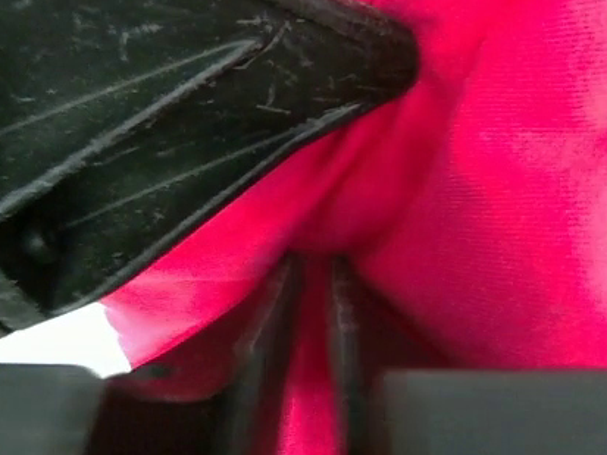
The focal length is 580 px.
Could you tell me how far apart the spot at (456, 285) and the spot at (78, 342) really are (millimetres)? 144 mm
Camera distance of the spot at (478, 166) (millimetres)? 109 mm
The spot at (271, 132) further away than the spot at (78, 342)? No
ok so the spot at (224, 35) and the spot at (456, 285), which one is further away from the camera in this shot The spot at (456, 285)
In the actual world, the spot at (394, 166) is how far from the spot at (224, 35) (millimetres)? 53 mm
